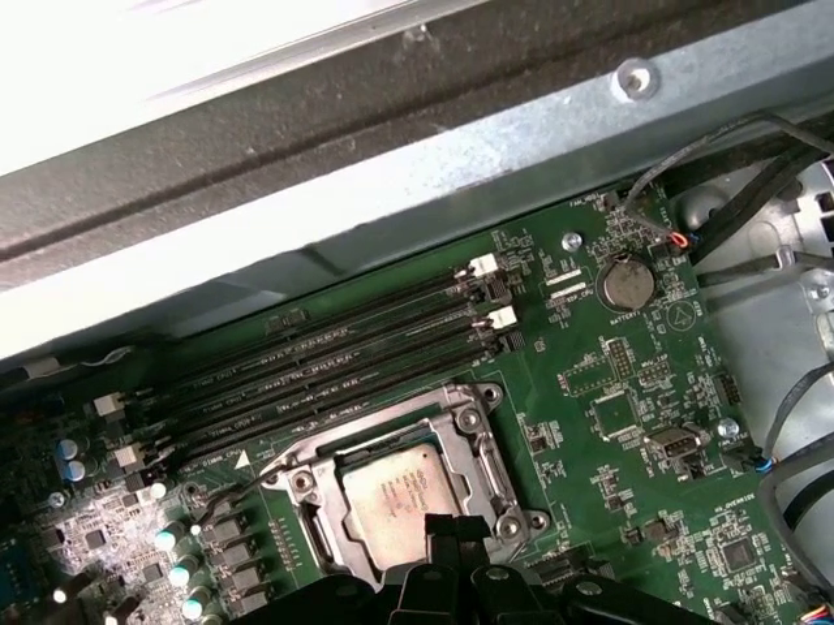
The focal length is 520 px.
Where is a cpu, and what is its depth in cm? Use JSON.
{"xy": [399, 501], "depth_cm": 20.0}
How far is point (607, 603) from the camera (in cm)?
9.7
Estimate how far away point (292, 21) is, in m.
0.228
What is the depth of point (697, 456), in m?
0.207
